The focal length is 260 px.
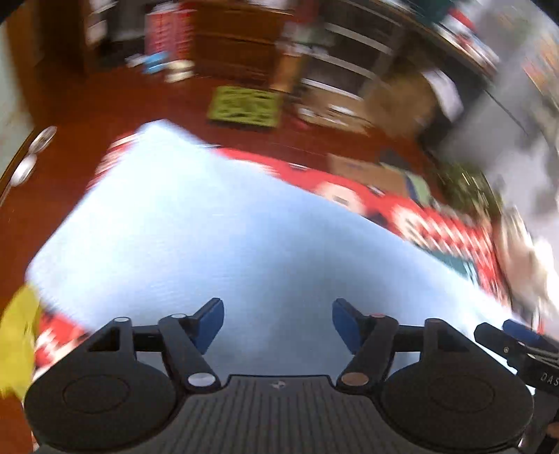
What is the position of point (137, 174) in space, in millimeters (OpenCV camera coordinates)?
(-169, -81, 266)

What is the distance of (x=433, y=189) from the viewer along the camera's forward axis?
1.293 metres

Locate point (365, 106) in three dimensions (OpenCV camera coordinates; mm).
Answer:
(546, -879, 1439)

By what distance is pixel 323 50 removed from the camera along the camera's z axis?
120.9cm

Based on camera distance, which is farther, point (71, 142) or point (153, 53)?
point (153, 53)

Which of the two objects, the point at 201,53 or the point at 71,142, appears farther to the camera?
the point at 201,53

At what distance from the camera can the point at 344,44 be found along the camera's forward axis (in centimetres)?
118.8

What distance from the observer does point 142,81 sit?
1132mm

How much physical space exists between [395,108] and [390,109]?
0.130 feet

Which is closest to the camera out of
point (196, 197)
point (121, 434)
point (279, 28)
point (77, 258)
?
point (121, 434)

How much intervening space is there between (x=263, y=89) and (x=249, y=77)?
0.376 ft

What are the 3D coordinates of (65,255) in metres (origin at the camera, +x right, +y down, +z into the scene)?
(-0.222, 0.013, 0.199)

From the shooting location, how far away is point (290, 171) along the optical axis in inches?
13.49

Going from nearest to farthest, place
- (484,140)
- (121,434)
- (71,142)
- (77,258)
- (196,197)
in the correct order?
(121,434), (77,258), (196,197), (71,142), (484,140)

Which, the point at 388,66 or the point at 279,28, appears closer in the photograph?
the point at 279,28

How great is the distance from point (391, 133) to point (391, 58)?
515 mm

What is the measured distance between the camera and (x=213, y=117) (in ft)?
3.332

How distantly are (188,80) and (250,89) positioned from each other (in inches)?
15.77

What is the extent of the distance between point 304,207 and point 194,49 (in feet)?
4.745

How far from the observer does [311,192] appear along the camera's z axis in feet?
1.082

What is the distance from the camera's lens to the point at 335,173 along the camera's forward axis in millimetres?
1104

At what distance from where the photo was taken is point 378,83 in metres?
1.333

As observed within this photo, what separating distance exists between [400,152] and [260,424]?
1.611 meters
